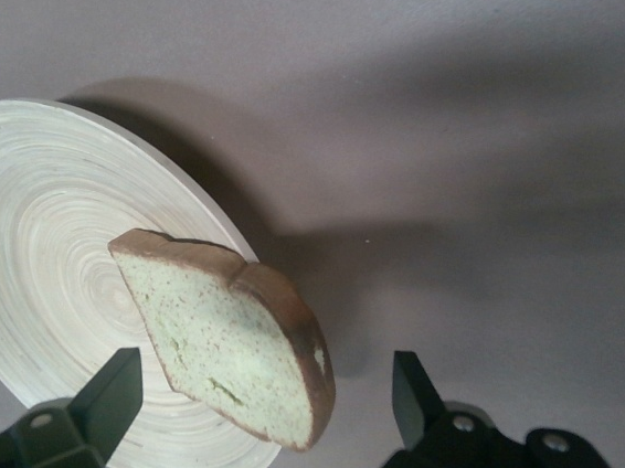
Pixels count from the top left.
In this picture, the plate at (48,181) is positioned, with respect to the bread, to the left.
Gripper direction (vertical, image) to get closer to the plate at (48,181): up.
